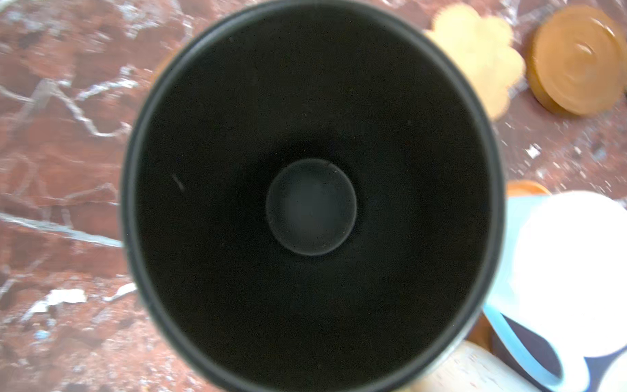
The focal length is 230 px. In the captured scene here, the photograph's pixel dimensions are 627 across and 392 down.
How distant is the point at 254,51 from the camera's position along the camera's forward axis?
0.213ft

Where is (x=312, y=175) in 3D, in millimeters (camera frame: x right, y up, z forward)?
(-1, 12, 143)

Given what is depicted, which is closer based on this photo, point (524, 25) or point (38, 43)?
point (38, 43)

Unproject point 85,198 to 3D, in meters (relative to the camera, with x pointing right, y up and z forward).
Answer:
(-0.215, -0.002, 0.215)

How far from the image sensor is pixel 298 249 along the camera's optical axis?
14.2 cm

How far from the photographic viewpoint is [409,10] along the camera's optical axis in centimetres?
24.1

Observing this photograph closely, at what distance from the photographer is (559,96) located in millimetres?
239

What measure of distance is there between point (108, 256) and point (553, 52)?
0.486 m

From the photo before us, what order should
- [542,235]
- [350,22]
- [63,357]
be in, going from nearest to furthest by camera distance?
1. [350,22]
2. [542,235]
3. [63,357]

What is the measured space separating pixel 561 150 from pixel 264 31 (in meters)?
0.336

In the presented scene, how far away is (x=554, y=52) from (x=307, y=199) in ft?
1.015

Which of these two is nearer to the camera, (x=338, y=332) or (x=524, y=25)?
(x=338, y=332)

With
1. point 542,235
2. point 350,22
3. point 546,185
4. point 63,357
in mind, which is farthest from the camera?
point 546,185

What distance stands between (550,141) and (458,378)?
24.4 cm

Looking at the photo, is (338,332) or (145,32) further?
(145,32)

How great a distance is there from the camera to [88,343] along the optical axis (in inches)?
8.34

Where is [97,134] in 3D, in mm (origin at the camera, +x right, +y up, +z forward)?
(-207, 55, 216)

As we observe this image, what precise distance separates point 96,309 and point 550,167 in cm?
47.4

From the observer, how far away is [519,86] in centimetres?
24.7

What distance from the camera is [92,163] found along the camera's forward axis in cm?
21.6

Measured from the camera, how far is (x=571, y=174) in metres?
0.249

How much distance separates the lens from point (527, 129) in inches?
9.71

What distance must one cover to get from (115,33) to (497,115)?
1.281ft
